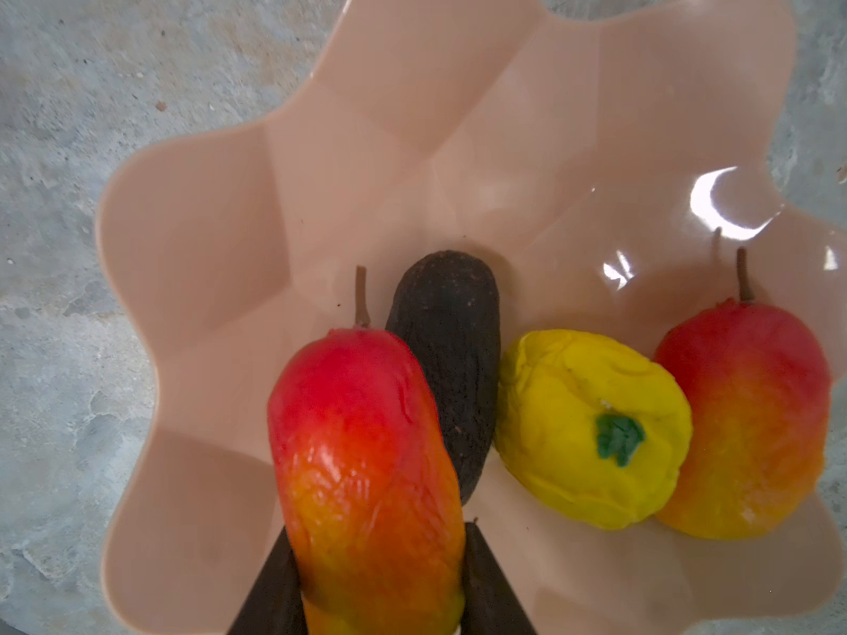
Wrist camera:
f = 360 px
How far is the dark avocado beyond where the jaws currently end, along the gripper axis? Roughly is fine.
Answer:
5 centimeters.
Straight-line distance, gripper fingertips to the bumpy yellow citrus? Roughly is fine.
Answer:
6 centimeters.
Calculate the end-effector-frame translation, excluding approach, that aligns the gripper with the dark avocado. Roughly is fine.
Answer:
Right: 1 centimeter, then up: 4 centimeters.
